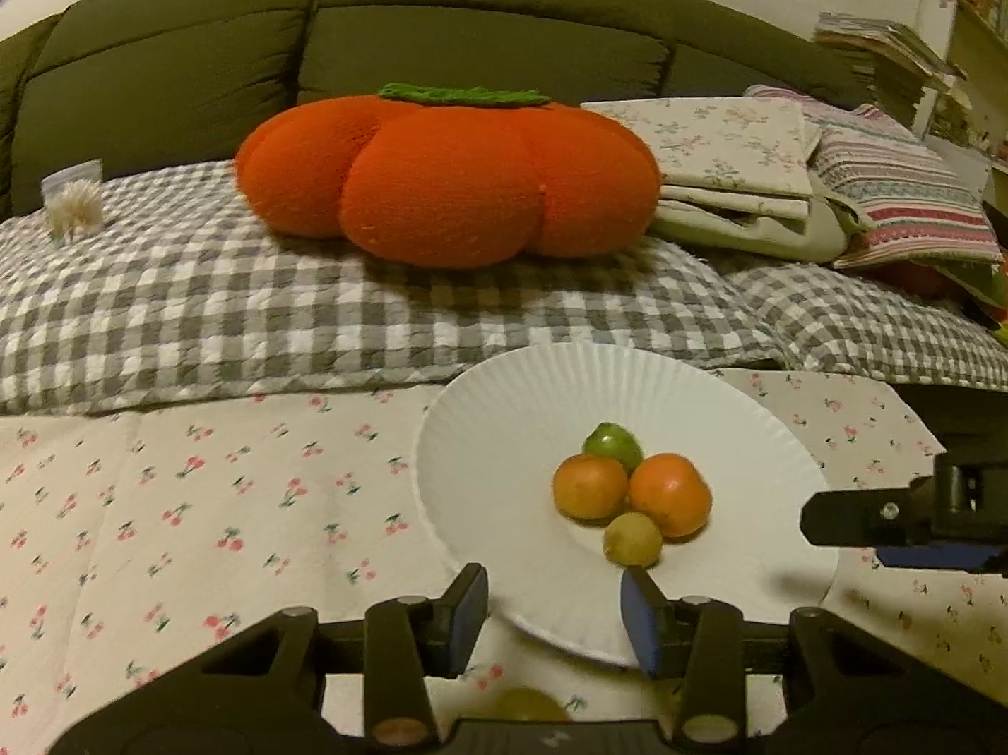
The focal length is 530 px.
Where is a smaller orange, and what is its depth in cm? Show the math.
Pixel: (588, 486)
Edge pixels: (551, 482), (627, 496)
Size in pixels = √((627 - 551)² + (496 - 482)²) = 77 px
Actual size ≈ 3.7 cm
Depth = focal length · actual size / size in pixels = 530 · 3.7 / 77 = 25.5 cm
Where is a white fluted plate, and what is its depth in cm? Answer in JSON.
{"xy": [506, 417], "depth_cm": 28.1}
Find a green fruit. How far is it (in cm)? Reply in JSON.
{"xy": [613, 444], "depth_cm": 27.4}
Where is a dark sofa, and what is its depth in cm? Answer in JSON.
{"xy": [490, 42], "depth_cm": 61.7}
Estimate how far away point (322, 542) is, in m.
0.227
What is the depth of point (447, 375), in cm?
32.0
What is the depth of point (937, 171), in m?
0.521
